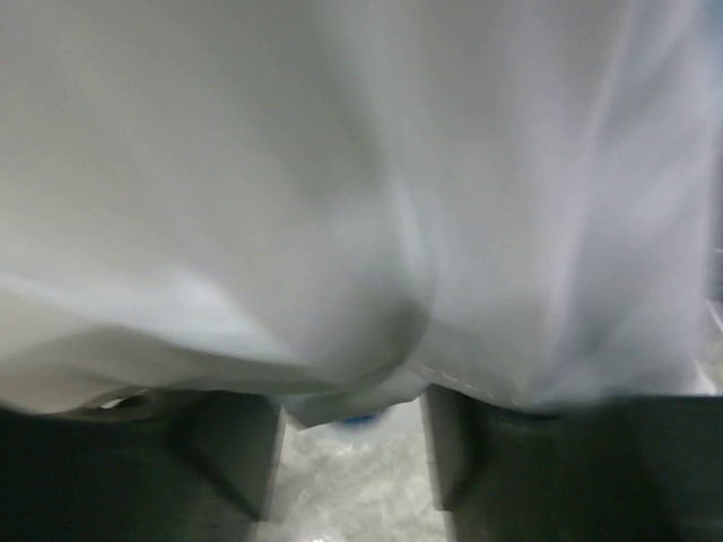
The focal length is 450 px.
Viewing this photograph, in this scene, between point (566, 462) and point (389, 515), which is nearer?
point (566, 462)

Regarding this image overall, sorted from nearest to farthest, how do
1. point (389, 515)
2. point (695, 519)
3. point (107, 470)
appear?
1. point (695, 519)
2. point (107, 470)
3. point (389, 515)

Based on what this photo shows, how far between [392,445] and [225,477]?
277 mm

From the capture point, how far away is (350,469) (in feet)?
1.080

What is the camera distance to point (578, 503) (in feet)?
0.120

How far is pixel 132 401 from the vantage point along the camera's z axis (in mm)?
77

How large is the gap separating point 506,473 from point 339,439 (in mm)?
303

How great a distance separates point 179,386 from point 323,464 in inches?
10.92

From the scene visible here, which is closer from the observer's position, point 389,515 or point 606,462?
point 606,462

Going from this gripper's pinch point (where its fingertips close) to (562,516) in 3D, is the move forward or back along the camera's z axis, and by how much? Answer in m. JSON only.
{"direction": "back", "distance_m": 0.109}

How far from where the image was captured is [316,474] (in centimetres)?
32.9

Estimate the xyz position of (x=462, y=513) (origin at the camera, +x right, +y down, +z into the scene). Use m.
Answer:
(0.015, 0.039, 0.071)

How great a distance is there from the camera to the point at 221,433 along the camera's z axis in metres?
0.075

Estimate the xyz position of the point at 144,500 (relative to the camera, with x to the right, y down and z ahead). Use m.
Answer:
(-0.029, 0.030, 0.057)

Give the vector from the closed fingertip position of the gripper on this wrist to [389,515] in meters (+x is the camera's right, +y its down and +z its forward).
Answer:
(0.019, 0.162, 0.172)

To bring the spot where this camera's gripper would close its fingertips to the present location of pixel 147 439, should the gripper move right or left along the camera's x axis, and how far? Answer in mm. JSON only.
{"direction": "left", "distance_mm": 20}

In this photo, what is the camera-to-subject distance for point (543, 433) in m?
0.041

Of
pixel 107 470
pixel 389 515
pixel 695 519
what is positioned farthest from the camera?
pixel 389 515

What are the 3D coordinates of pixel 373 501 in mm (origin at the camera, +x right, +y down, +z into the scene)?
(2, 171, 324)

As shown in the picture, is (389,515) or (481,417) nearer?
(481,417)

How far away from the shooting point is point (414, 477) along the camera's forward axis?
327 mm

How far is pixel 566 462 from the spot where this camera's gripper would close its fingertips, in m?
0.113

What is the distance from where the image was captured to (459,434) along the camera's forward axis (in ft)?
0.225

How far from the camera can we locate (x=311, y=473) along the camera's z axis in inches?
12.97

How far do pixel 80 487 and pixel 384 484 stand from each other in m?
0.315

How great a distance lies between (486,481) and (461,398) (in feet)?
0.086

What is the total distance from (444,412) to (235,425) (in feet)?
0.129
